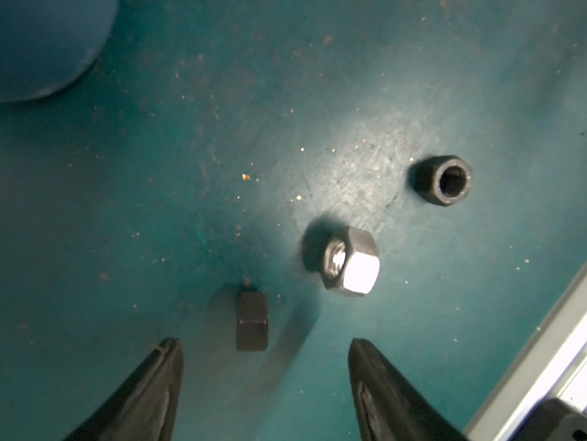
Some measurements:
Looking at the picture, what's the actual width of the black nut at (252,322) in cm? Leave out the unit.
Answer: 1.2
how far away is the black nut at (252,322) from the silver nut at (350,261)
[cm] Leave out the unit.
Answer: 4.2
